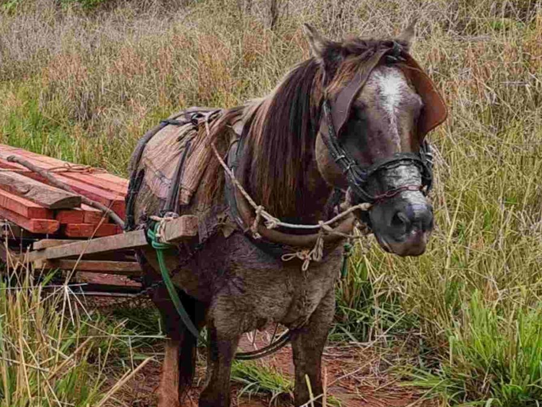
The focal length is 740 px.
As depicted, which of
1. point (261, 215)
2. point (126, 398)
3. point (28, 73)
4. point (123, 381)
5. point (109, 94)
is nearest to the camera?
point (123, 381)

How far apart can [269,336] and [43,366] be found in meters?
2.16

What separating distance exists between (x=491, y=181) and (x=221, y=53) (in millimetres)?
4049

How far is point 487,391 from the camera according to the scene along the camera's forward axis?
129 inches

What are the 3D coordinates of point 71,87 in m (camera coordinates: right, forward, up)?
(-2.45, 9.12, 1.43)

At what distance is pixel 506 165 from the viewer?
4.67 metres

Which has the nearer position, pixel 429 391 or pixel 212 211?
pixel 212 211

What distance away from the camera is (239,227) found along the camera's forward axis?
8.62 ft

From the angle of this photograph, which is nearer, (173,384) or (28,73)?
(173,384)

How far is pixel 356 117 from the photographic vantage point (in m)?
2.16

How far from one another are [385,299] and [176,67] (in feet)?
15.7

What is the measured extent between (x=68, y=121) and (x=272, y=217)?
271 inches

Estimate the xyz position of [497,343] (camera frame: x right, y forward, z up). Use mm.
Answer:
(998, 3278, -615)

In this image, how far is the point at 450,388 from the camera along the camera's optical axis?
352 cm

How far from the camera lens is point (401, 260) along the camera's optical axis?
4360 mm

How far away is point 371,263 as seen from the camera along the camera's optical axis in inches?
176

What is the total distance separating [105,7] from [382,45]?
11491 millimetres

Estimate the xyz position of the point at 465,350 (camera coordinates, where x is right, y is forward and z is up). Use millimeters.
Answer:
(897, 3435, -676)

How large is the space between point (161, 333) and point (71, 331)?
55 cm

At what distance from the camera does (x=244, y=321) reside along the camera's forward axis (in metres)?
2.68

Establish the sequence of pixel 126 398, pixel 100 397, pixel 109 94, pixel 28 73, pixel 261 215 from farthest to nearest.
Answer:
1. pixel 28 73
2. pixel 109 94
3. pixel 126 398
4. pixel 100 397
5. pixel 261 215

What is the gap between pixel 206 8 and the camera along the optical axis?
34.1ft

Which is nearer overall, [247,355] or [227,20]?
[247,355]
